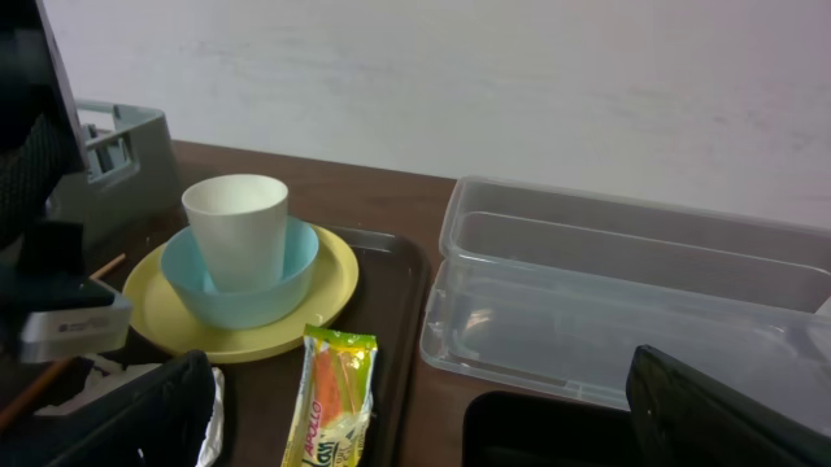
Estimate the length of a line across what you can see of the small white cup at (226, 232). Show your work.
Real size ≈ 6.3 cm
Endpoints: (194, 232), (285, 232)
Size in pixels = 285 − 194 = 91 px
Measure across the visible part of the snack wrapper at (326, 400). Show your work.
Real size ≈ 4.5 cm
Endpoints: (297, 396), (370, 408)
Size in pixels = √((370 − 297)² + (408 − 396)²) = 74 px
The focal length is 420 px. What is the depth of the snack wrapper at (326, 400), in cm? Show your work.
Distance = focal length × real size / size in pixels = 420 × 4.5 / 74 = 25.5 cm
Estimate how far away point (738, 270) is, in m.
0.35
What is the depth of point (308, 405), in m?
0.25
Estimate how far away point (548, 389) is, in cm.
29.1
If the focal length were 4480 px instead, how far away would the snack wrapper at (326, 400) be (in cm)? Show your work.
Distance = focal length × real size / size in pixels = 4480 × 4.5 / 74 = 272.4 cm
